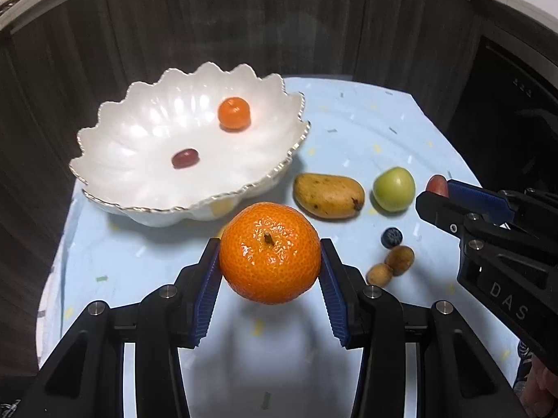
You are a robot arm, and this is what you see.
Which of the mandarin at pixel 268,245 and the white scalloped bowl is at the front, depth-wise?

The mandarin.

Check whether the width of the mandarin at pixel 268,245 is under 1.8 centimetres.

No.

